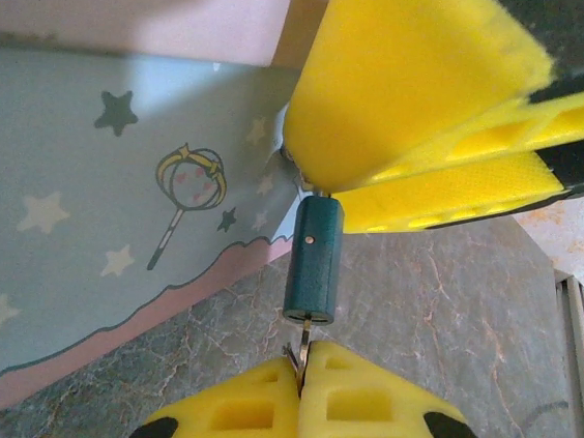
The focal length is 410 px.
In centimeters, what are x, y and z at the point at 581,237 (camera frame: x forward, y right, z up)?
(57.0, 41.2, -2.7)

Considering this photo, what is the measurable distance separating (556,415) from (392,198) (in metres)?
0.295

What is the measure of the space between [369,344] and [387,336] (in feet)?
0.062

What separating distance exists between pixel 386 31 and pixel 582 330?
1.781 feet

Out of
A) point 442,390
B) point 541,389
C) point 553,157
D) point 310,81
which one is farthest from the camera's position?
point 541,389

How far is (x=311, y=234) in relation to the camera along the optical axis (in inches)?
3.45

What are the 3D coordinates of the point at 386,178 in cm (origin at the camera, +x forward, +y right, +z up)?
(6.7, 1.6, 0.7)

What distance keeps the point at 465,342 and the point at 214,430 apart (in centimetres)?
25.8

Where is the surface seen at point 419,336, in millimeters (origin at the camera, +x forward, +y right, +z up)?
(249, 79, -72)

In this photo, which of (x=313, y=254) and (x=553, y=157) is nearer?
(x=313, y=254)

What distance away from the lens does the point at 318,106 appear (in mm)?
66

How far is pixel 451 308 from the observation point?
29.6 centimetres

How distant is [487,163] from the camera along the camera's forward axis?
10.8 centimetres

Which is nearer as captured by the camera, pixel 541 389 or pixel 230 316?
pixel 230 316

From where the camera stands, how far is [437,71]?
0.051 metres

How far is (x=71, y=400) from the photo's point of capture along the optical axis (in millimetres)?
118

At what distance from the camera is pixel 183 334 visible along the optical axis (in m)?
0.152

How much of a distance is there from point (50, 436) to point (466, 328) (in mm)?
265

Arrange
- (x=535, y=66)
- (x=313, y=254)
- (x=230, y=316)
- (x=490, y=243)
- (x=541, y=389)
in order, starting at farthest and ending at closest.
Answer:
(x=490, y=243)
(x=541, y=389)
(x=230, y=316)
(x=313, y=254)
(x=535, y=66)

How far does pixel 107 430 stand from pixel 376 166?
0.370 feet

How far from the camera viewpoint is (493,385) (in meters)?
0.268

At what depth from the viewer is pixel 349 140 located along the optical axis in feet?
0.208
